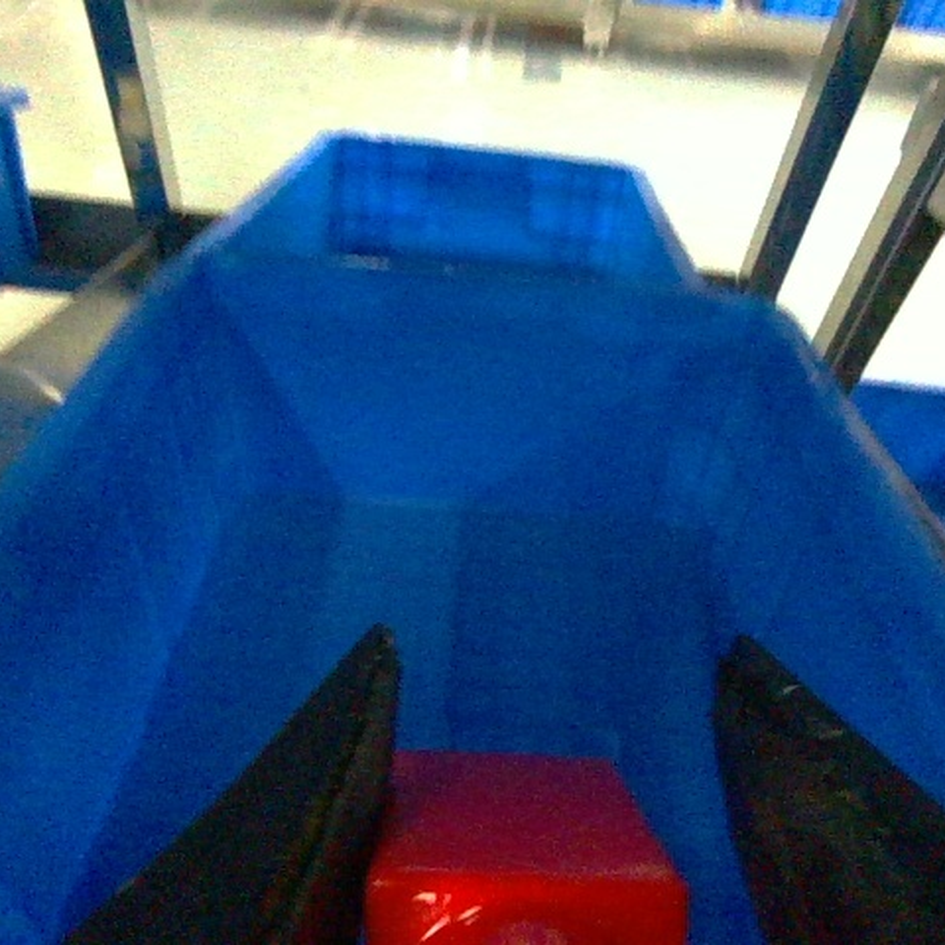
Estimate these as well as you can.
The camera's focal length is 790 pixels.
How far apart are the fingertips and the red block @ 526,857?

2.8 cm away.

